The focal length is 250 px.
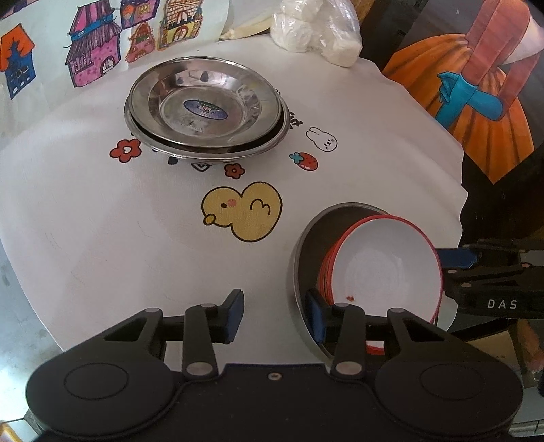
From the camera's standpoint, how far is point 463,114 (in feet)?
2.046

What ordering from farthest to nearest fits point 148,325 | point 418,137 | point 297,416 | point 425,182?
1. point 418,137
2. point 425,182
3. point 148,325
4. point 297,416

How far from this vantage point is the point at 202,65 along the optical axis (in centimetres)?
24.8

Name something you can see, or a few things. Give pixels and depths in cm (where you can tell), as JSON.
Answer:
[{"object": "desk", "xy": [101, 221], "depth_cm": 16.8}, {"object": "grey metal bowl", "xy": [303, 239]}]

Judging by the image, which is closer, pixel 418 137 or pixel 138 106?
pixel 138 106

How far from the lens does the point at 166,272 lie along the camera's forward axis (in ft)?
0.554

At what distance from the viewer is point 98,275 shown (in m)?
0.150

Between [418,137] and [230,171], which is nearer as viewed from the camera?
[230,171]

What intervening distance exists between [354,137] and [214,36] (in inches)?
11.88

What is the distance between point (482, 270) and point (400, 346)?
12.0cm

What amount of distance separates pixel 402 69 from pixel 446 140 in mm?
398

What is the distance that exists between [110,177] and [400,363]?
0.234m

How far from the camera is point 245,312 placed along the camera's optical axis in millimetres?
174

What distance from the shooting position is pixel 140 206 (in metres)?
0.184

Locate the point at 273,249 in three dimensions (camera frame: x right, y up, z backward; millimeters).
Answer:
(0, -12, -205)

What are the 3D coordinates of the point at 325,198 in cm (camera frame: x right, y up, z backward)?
(5.1, 3.6, -24.9)

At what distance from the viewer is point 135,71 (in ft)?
0.830

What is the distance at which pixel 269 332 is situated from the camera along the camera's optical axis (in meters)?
0.173
